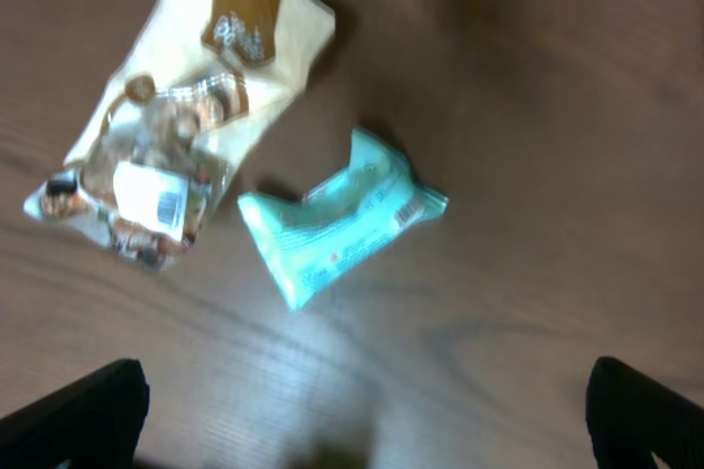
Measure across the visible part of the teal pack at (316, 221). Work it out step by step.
Physical span ~ 11.5 cm
Edge pixels: (263, 257), (406, 162)
Span in pixels = sqrt((406 - 263)**2 + (257 - 162)**2) = 172 px
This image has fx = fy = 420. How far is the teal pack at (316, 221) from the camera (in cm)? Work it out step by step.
Distance from the camera = focal length * physical span / span in pixels = 420 * 11.5 / 172 = 28.1 cm
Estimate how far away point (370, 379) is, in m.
0.318
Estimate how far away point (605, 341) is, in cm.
30.9
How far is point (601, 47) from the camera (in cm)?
29.6
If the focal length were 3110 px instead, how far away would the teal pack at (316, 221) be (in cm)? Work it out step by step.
Distance from the camera = focal length * physical span / span in pixels = 3110 * 11.5 / 172 = 207.9 cm
